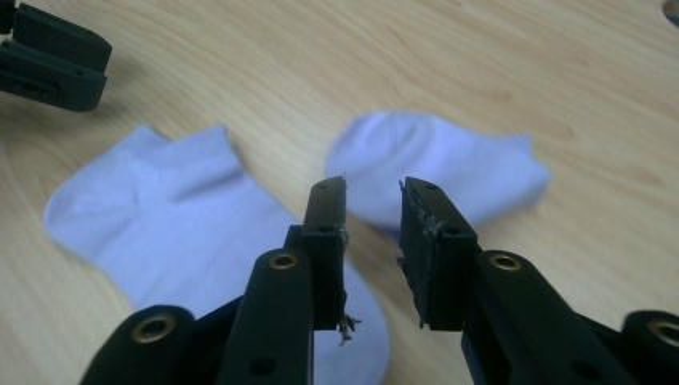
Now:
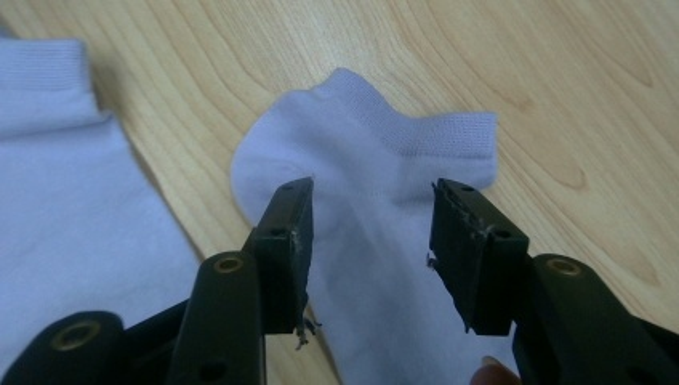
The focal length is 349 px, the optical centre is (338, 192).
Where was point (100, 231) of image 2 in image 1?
[254, 240]
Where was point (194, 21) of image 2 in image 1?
[276, 106]
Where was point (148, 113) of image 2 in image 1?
[263, 164]
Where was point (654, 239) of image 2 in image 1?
[643, 155]
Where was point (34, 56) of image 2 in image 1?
[198, 141]
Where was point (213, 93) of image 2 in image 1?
[301, 142]
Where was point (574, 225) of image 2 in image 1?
[578, 160]
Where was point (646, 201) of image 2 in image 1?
[623, 132]
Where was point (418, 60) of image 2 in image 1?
[425, 90]
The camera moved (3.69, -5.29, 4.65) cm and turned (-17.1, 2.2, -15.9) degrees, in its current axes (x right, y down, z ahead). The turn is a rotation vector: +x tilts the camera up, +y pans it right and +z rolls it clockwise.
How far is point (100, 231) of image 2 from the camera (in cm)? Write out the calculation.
Same point in image 1: (254, 240)
Lens distortion: small
With the camera's turn undone = (254, 240) rotated by (17.1, -2.2, 15.9) degrees = (243, 109)
Disparity in x = 243 - 100 = 143 px
Pixels from centre = 243 - 338 = -95 px
Depth = (focal length * move right - pixels from centre * move ahead) / disparity = (349 * 3.69 - (-95) * 4.65) / 143 = (1287.81 - (-441.75)) / 143 = 1729.56 / 143 = 12.1 cm
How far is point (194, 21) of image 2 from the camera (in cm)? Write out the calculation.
Same point in image 1: (276, 106)
Lens distortion: small
With the camera's turn undone = (276, 106) rotated by (17.1, -2.2, 15.9) degrees = (298, -36)
Disparity in x = 298 - 194 = 104 px
Pixels from centre = 298 - 338 = -40 px
Depth = (focal length * move right - pixels from centre * move ahead) / disparity = (349 * 3.69 - (-40) * 4.65) / 104 = (1287.81 - (-186)) / 104 = 1473.81 / 104 = 14.2 cm
